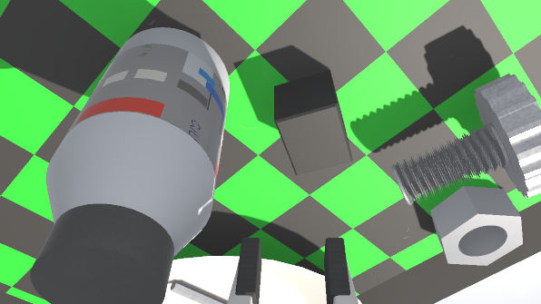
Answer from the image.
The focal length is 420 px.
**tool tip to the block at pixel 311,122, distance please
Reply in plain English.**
Distance is 52mm.

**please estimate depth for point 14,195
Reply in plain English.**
The depth is 211mm.

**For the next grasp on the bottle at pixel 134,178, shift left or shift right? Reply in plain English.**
Should be left.

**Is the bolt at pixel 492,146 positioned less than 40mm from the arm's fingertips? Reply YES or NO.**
NO

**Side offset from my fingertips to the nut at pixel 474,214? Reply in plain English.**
Estimate: 88mm right.

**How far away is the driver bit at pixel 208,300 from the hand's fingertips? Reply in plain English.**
Approximately 152mm.

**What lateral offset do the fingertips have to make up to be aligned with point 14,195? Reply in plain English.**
140mm left to line up with point 14,195.

